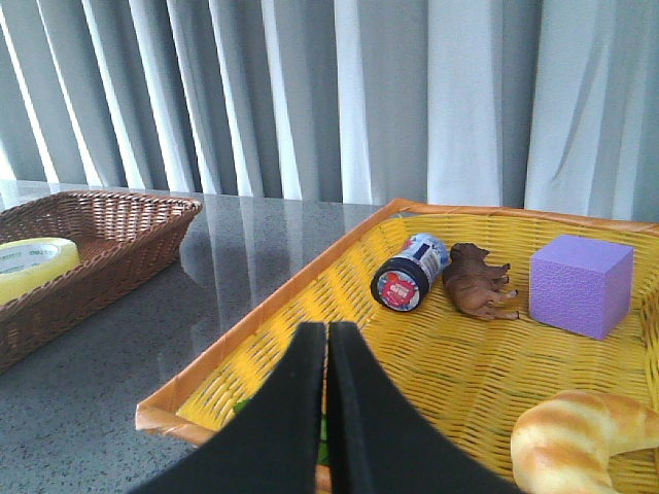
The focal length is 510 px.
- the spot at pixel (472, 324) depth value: 443 mm
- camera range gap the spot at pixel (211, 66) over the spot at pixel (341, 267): 400 mm
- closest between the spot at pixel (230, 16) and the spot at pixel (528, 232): the spot at pixel (528, 232)
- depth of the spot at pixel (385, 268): 453 mm
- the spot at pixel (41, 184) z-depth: 980 mm
